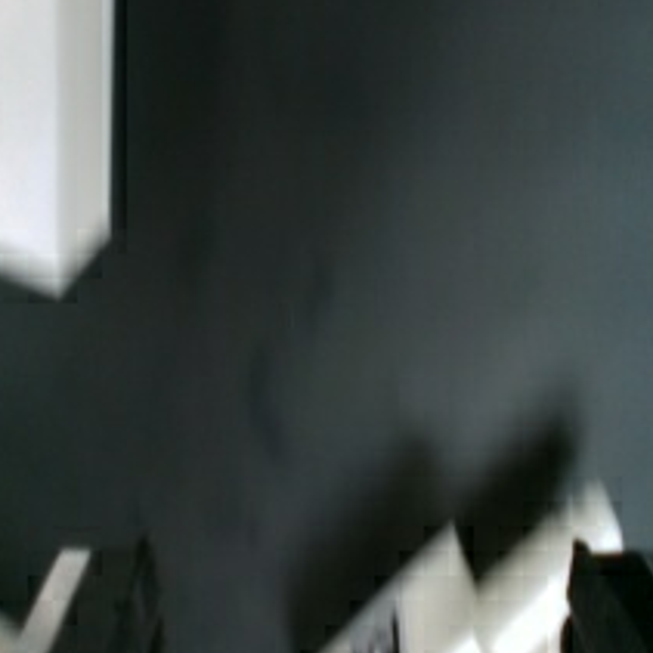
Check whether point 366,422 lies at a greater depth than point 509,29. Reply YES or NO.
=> YES
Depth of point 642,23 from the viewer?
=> ~141 millimetres
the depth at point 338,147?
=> ~153 millimetres
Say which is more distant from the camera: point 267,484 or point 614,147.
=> point 267,484
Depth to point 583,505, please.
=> ~156 millimetres
